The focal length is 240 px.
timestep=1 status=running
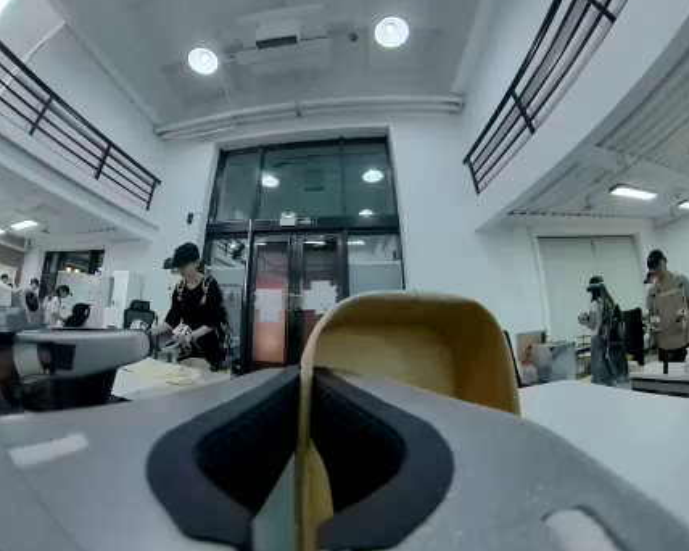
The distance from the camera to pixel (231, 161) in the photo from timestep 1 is 438 cm.
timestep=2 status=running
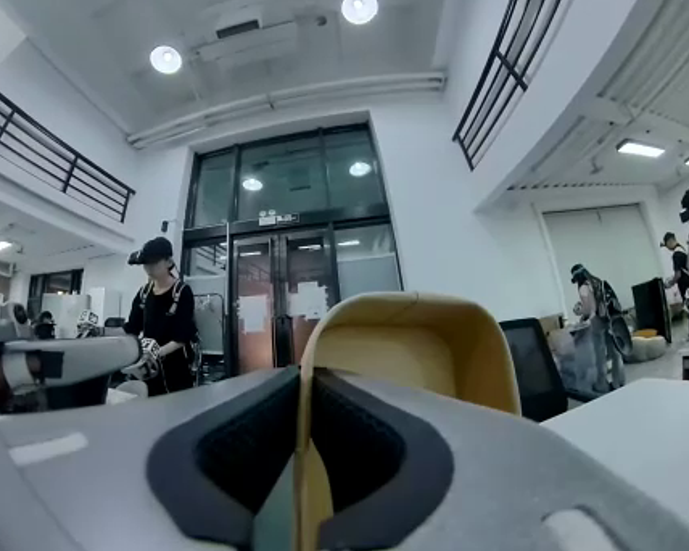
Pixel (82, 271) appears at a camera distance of 364 cm.
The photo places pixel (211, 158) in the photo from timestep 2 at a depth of 402 cm.
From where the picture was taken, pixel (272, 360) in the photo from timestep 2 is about 332 cm away.
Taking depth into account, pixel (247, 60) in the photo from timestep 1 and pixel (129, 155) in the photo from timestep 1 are 275 cm apart.
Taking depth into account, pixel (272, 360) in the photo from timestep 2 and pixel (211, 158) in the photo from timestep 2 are 391 cm apart.
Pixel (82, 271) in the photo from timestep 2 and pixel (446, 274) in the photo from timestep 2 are 712 cm apart.
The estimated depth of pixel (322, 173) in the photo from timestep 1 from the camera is 429 cm.
